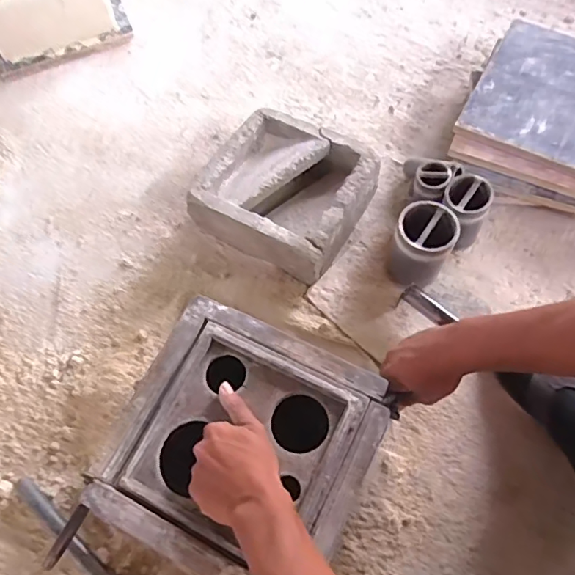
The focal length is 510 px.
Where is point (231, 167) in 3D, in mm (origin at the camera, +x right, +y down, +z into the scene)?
(-79, -168, 720)

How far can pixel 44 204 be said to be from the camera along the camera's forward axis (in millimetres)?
794

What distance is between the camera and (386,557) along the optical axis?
1.917 ft

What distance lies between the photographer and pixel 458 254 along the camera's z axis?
0.749 metres

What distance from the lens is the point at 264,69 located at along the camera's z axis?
0.893 meters

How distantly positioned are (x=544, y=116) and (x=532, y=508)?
1.725 feet

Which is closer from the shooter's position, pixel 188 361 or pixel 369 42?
pixel 188 361

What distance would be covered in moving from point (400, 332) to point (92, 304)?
0.432 m

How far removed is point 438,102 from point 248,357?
0.572 metres

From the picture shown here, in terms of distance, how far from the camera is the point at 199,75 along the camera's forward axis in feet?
2.890

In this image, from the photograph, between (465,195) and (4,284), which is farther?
(4,284)

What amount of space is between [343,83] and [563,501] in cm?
69.5

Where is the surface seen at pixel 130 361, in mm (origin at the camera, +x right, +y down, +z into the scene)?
(-203, 96, 661)

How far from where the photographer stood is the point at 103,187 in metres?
0.800

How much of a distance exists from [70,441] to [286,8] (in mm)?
807

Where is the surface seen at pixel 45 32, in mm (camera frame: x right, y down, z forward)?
(-404, -425, 855)

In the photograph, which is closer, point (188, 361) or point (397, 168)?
point (188, 361)

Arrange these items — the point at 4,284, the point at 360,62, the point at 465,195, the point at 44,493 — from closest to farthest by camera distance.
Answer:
the point at 44,493 < the point at 465,195 < the point at 4,284 < the point at 360,62

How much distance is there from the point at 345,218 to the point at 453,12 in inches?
21.73

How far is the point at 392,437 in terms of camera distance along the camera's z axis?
635 mm

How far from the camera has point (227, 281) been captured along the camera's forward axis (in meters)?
0.722

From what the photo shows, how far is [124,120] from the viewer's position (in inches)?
33.29

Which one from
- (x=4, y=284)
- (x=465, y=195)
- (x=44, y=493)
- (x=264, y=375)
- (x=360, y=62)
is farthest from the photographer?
(x=360, y=62)
